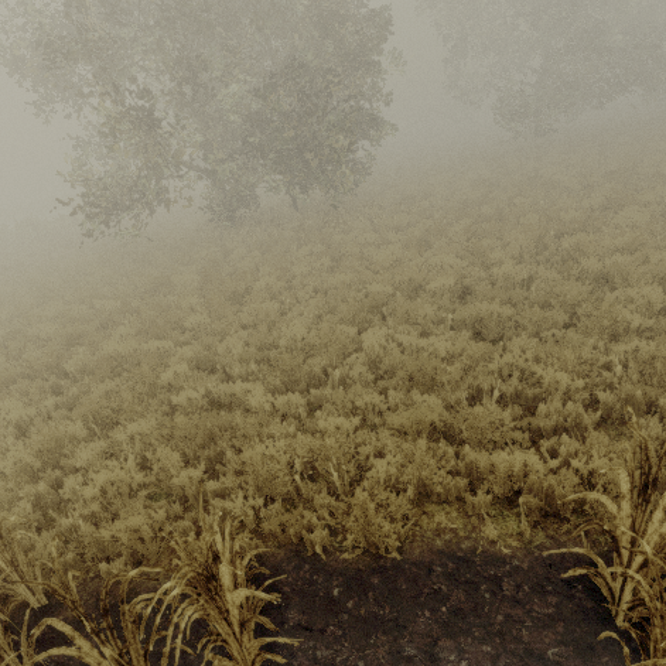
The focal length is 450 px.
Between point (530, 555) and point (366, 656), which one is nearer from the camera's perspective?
point (366, 656)

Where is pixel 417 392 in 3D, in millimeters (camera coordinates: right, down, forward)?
(1152, 847, 6365)

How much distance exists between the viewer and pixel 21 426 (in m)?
7.20

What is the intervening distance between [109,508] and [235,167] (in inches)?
607

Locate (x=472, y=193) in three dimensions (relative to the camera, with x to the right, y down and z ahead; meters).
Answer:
(5.22, -5.25, 18.19)

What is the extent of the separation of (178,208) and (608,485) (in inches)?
1270

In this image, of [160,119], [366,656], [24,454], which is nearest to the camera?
[366,656]

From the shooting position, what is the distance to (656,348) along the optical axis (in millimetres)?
6373

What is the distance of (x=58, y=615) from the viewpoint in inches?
161

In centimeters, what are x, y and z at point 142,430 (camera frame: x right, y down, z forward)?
(-270, 138, 607)

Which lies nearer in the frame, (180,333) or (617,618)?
(617,618)

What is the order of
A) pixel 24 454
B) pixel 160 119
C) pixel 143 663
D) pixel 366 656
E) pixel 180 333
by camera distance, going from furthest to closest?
pixel 160 119 > pixel 180 333 > pixel 24 454 > pixel 366 656 > pixel 143 663

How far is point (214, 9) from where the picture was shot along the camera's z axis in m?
17.0

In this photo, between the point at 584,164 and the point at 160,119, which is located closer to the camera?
the point at 160,119

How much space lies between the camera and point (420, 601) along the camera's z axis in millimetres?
3915

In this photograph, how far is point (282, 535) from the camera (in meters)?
4.46

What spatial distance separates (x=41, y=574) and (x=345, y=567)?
311 centimetres

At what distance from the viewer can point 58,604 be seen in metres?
4.21

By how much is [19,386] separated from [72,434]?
2688 millimetres

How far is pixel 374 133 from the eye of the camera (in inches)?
795

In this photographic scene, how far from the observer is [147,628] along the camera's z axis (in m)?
3.90

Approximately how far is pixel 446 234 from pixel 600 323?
7437 mm
